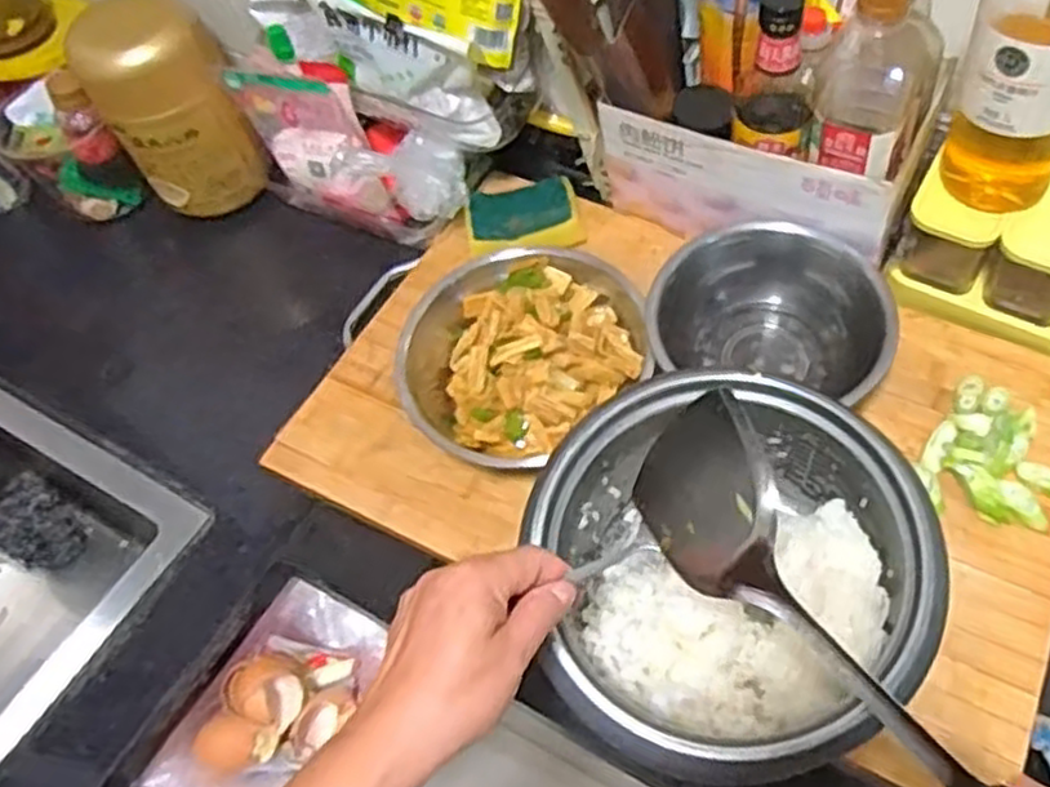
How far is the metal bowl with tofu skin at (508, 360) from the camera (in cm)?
67.7
